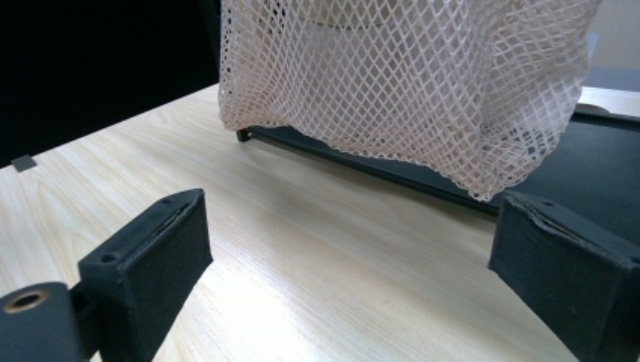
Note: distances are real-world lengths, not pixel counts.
spatial distance the spot at pixel [215, 234] to the spot at pixel [338, 242]	10.6 cm
the spot at pixel [367, 326] camera range	19.8 cm
farther from viewpoint the spot at pixel [524, 151] vs the spot at pixel [462, 210]	the spot at pixel [462, 210]
camera depth of the spot at pixel [520, 68]	16.2 cm
depth at the spot at pixel [615, 213]	22.7 cm
3D distance between the spot at pixel [524, 151] and the spot at pixel [462, 210]	10.2 cm
